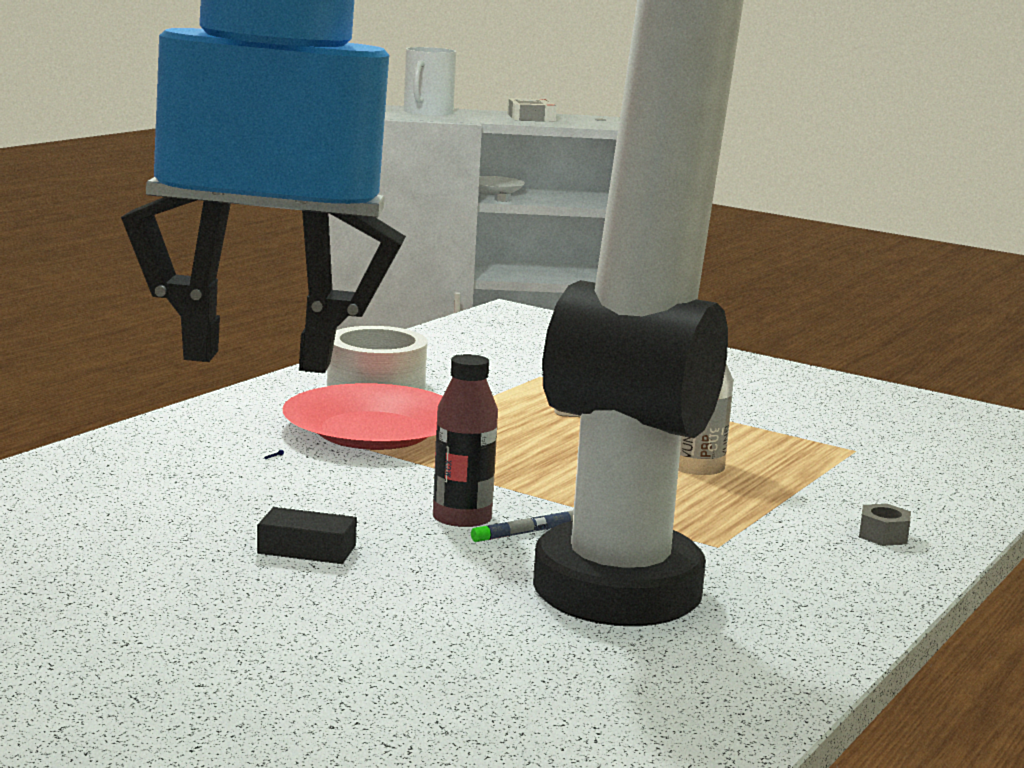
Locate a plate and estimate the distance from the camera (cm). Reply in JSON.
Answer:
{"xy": [366, 414], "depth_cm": 153.7}

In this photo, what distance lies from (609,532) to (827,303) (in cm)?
377.0

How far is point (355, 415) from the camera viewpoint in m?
1.532

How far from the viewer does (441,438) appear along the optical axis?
1.283 meters

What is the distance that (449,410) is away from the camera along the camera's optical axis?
1273 millimetres

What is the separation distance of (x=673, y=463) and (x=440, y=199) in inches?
70.91

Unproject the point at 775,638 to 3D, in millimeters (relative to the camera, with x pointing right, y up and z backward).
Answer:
(183, -176, -1133)

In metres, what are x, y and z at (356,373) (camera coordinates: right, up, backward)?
(-0.151, 0.010, -1.589)

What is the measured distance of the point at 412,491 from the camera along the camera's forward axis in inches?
53.67

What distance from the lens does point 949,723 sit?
237.2cm

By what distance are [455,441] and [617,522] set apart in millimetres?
187

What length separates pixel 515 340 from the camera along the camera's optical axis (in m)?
1.830

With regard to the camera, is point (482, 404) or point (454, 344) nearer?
point (482, 404)

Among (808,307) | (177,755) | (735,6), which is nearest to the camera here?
(177,755)

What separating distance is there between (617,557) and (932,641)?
0.783 ft

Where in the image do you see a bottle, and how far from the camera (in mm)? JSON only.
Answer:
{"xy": [465, 445], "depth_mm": 1274}

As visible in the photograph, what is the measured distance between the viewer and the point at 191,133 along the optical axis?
2.147 ft

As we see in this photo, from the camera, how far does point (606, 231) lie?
1.120 metres

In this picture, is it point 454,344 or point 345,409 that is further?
point 454,344
